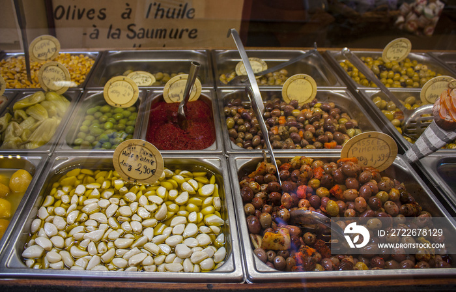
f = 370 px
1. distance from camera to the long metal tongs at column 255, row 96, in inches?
23.1 in
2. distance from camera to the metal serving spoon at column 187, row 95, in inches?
22.9 in
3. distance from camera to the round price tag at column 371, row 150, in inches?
20.0 in
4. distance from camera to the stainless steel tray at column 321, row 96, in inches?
27.8 in
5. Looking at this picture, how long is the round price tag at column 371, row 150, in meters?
0.074 m
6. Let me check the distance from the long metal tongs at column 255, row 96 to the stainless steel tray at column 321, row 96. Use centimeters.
18.2 cm
